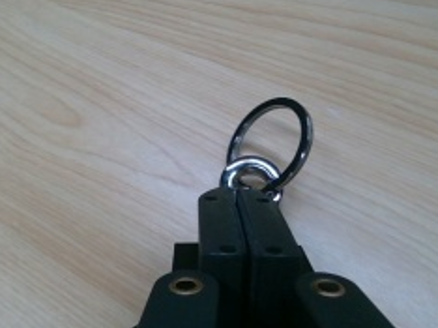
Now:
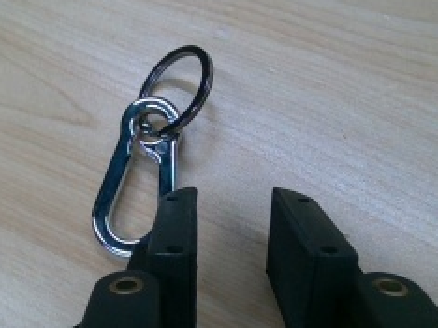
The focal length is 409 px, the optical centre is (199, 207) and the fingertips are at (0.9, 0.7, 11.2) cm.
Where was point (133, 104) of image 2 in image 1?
[233, 164]
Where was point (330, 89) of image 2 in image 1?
out of view
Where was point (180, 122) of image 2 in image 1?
[281, 181]
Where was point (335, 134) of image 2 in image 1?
out of view
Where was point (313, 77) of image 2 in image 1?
[432, 163]
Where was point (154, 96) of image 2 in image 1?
[255, 157]
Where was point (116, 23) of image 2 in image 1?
[225, 93]
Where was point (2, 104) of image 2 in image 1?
[103, 157]
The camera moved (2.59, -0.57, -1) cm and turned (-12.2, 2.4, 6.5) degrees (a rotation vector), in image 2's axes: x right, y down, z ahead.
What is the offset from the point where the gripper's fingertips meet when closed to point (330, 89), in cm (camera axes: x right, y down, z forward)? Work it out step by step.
Same point in image 1: out of view, so can't triangulate
Estimated depth ≈ 12.9 cm
Right of the camera = (x - centre x) * depth / focal length = (330 - 199) * 12.9 / 409 = 4.1 cm
Down from the camera = (y - centre y) * depth / focal length = (89 - 207) * 12.9 / 409 = -3.7 cm
Offset = (right, down, depth) - fingertips = (4.1, -3.7, 12.9) - (0.9, 0.7, 11.2) = (3.2, -4.4, 1.7) cm
Between the fingers? no
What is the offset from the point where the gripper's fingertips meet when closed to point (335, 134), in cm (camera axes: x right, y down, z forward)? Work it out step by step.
Same point in image 1: out of view, so can't triangulate
Estimated depth ≈ 12.5 cm
Right of the camera = (x - centre x) * depth / focal length = (335 - 199) * 12.5 / 409 = 4.2 cm
Down from the camera = (y - centre y) * depth / focal length = (134 - 207) * 12.5 / 409 = -2.2 cm
Offset = (right, down, depth) - fingertips = (4.2, -2.2, 12.5) - (0.9, 0.7, 11.2) = (3.3, -2.9, 1.3) cm
Between the fingers? no
